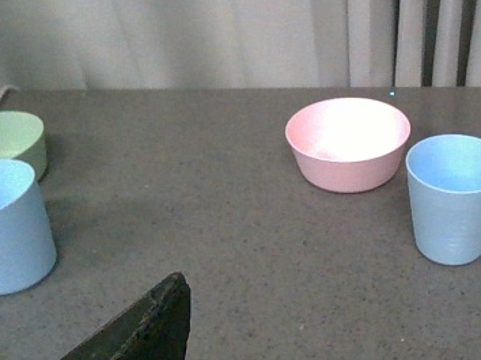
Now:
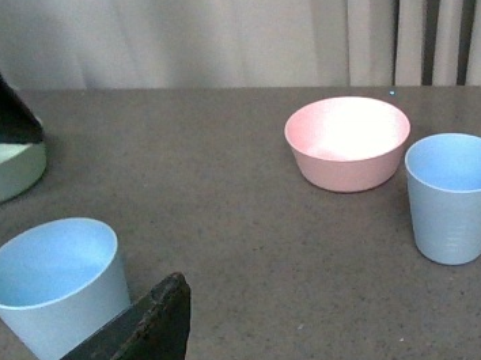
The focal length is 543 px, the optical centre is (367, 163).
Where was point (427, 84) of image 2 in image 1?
[427, 86]
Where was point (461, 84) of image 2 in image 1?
[460, 86]
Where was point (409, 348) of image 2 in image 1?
[410, 348]
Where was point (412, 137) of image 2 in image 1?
[412, 138]
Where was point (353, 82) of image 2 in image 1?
[353, 83]
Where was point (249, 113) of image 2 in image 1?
[249, 114]
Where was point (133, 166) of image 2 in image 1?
[134, 166]
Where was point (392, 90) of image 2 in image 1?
[392, 91]
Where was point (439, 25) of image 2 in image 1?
[439, 26]
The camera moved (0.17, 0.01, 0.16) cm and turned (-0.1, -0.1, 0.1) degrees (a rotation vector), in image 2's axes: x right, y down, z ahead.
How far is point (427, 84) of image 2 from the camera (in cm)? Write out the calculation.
Match in image 1: (427, 86)
Lens distortion: small
With the camera's turn undone = (427, 86) rotated by (0.1, 0.1, -0.1) degrees = (428, 85)
Parallax in x = 428 - 427 = 1 px, too small to triangulate
Depth ≈ 70.6 cm
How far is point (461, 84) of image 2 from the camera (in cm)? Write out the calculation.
Match in image 1: (460, 86)
Lens distortion: small
With the camera's turn undone = (460, 86) rotated by (0.1, 0.1, -0.1) degrees = (461, 85)
Parallax in y = 85 - 84 = 1 px, too small to triangulate
Depth ≈ 71.1 cm
